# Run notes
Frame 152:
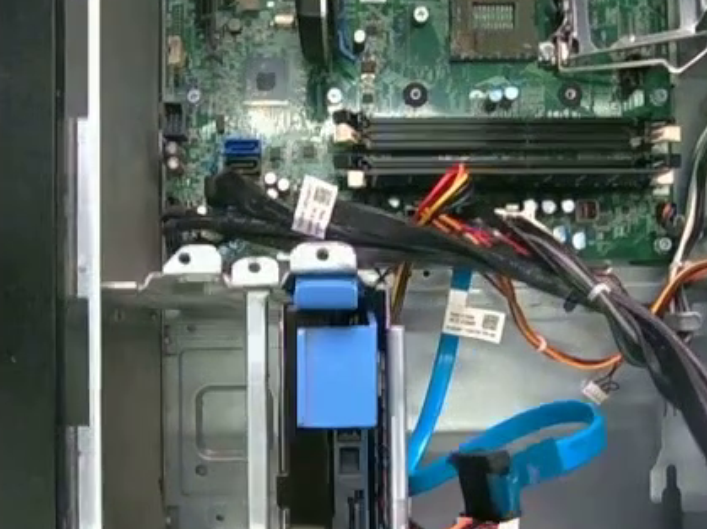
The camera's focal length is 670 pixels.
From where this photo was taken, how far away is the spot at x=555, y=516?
approximately 0.329 m
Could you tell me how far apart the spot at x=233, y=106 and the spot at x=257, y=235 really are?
approximately 0.091 m
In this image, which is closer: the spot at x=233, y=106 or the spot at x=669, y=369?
the spot at x=669, y=369
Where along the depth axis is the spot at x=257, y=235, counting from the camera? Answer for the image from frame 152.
approximately 0.264 m
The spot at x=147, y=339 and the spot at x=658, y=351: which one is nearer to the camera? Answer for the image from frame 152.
the spot at x=658, y=351
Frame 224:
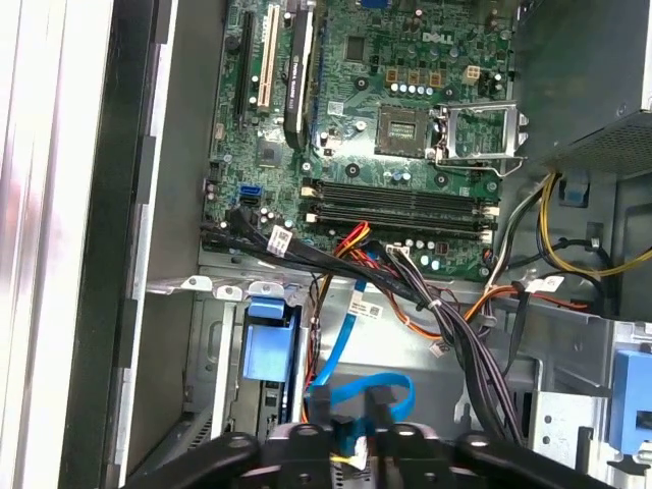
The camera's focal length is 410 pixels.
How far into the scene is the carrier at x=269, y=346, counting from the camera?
approximately 0.199 m
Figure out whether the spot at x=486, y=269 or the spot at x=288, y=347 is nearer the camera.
the spot at x=288, y=347
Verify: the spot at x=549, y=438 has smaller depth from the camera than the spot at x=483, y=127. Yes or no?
yes
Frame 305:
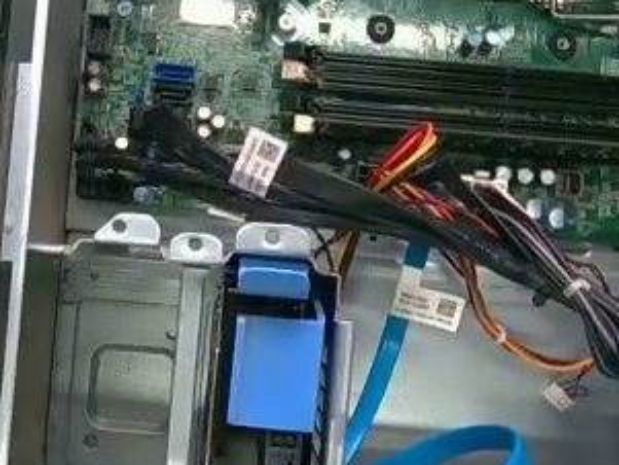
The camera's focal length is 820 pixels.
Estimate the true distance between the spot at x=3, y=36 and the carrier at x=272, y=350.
approximately 0.094 m
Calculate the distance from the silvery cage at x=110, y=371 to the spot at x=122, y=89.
approximately 0.119 m
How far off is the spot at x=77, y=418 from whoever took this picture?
approximately 0.338 m
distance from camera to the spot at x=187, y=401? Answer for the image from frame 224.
approximately 0.350 m
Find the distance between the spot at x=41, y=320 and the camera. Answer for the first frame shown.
approximately 0.158 m
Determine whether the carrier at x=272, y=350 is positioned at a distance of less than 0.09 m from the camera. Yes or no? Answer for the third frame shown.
no
